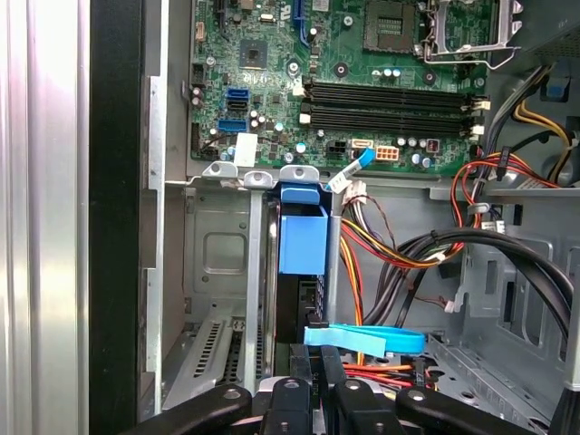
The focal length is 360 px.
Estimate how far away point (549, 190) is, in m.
0.221
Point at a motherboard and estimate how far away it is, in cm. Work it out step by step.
Location: (329, 79)
Opposite edges: (190, 77), (484, 90)
Size in the image = √((484 − 190)² + (90 − 77)²) = 294 px
Actual size ≈ 24.3 cm
Depth = focal length × actual size / size in the image = 360 × 24.3 / 294 = 29.8 cm
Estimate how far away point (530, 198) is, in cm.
24.7
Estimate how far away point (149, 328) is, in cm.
14.8
